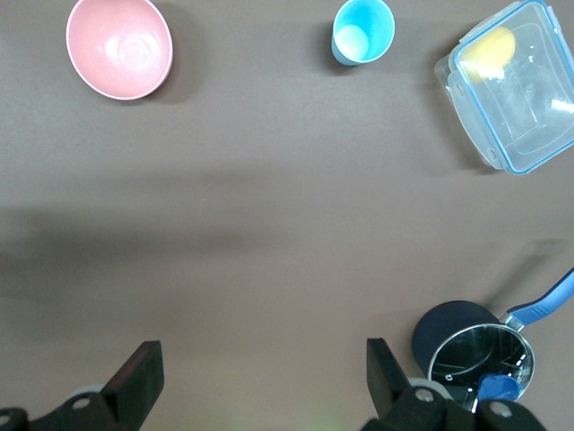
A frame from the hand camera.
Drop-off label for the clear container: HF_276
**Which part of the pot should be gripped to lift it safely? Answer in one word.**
Handle

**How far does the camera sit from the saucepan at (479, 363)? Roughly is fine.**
0.59 m.

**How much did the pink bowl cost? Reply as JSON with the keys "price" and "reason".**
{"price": null, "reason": "The photo doesn't show what the bowl cost."}

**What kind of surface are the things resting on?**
They are on a plain, smooth, greyish surface.

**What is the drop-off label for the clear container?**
It's HF_276.

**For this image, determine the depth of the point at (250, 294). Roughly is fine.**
0.59 m.

